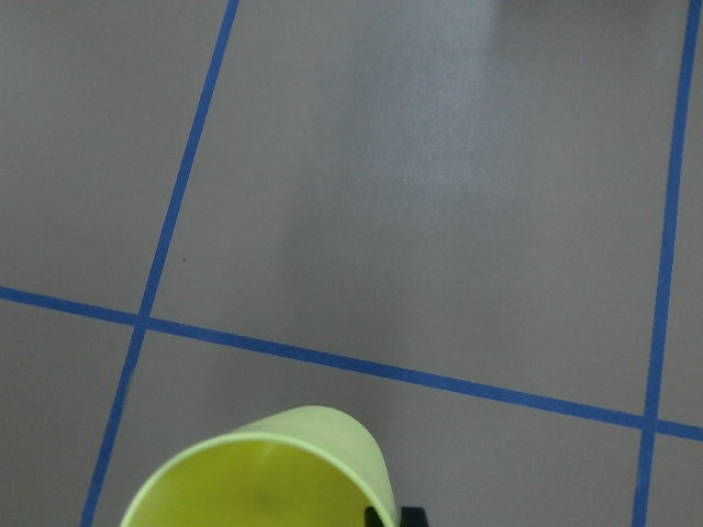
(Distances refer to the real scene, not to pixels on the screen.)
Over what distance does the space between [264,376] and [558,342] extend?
23.3 centimetres

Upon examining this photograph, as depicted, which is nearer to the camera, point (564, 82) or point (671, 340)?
point (671, 340)

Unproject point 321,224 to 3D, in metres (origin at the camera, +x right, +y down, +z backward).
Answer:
(-0.025, -0.031, -0.422)

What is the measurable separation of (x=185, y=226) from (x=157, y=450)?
0.592ft

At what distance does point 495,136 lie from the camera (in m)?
0.429

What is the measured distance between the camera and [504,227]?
0.414m

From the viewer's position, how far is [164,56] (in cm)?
45.8

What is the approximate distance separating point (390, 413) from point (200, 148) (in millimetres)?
273

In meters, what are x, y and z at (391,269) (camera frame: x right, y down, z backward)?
(0.032, 0.006, -0.413)

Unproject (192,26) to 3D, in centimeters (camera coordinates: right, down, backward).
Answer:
(-14.5, -21.4, -46.1)

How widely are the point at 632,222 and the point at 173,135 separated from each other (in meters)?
0.393

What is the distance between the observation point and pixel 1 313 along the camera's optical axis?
0.421 m

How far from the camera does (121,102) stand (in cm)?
45.1

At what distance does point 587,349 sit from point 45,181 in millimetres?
473

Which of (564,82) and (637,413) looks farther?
(564,82)

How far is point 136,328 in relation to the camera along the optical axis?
414 mm

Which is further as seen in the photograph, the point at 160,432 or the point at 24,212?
the point at 24,212

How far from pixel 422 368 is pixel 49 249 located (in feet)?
1.072

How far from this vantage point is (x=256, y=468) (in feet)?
0.631

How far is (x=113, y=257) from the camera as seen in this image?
426mm

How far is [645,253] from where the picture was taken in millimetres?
405

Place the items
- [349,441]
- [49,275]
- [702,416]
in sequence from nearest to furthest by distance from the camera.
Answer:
[349,441] → [702,416] → [49,275]

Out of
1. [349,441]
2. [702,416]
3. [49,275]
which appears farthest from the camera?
[49,275]
